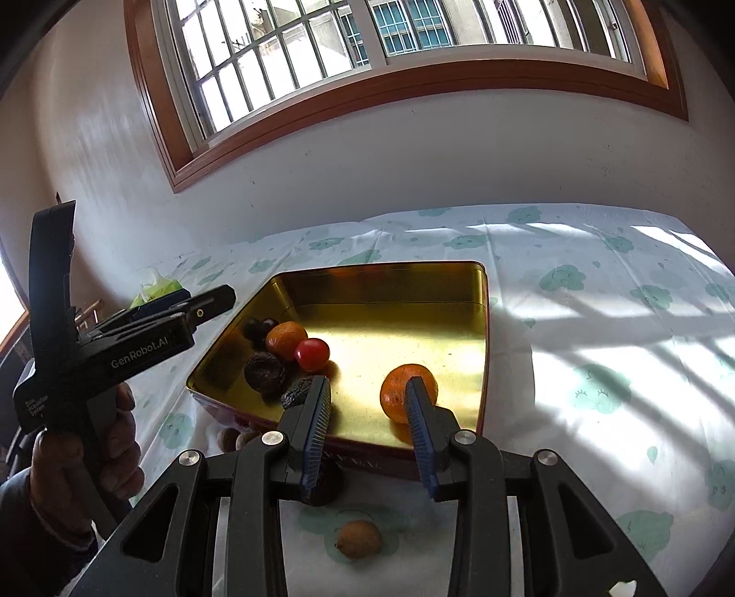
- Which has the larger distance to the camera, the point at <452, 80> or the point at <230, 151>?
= point at <230, 151>
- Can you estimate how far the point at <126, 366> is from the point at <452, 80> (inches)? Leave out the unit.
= 24.8
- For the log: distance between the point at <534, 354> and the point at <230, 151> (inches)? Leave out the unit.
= 32.3
